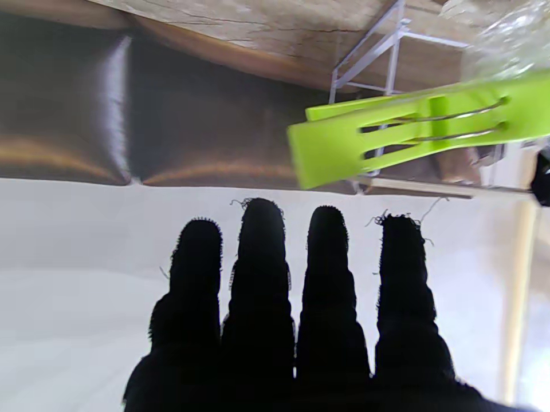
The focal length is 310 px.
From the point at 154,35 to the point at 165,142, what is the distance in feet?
0.489

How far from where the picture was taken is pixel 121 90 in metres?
0.435

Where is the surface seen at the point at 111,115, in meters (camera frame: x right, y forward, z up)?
(-0.210, 0.430, 0.117)

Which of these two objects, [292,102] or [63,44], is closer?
[63,44]

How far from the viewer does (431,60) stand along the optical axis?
36.7 centimetres

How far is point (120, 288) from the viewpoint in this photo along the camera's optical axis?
44.5cm

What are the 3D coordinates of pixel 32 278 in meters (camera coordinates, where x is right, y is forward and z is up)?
(-0.287, 0.403, -0.086)

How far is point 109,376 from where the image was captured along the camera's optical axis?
448mm

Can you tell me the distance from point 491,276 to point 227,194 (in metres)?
0.863

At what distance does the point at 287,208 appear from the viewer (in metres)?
0.557

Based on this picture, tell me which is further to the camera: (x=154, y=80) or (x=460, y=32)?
(x=154, y=80)

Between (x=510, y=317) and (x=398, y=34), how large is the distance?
3.403ft

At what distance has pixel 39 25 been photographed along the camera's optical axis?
404 millimetres

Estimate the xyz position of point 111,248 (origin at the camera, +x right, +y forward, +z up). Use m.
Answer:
(-0.214, 0.438, -0.056)

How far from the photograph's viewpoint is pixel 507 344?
93.1 cm

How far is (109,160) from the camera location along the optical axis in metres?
0.431

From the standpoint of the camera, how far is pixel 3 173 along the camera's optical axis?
39.1 centimetres

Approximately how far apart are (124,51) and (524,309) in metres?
1.275

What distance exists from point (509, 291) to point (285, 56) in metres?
0.994

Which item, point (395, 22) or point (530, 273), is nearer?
point (395, 22)

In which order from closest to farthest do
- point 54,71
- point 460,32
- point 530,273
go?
point 460,32 → point 54,71 → point 530,273

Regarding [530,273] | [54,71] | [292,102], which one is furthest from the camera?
[530,273]

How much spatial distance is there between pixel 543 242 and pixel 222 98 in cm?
109.2
